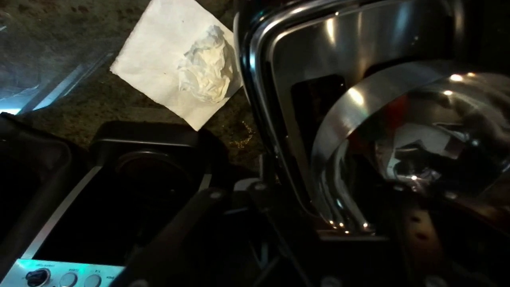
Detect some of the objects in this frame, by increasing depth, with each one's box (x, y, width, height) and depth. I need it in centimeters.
metal bowl: [310, 61, 200, 173], 17.9 cm
crumpled white tissue: [178, 25, 55, 78], 36.5 cm
white paper napkin: [110, 0, 132, 130], 38.8 cm
black silver appliance: [0, 122, 228, 165], 48.4 cm

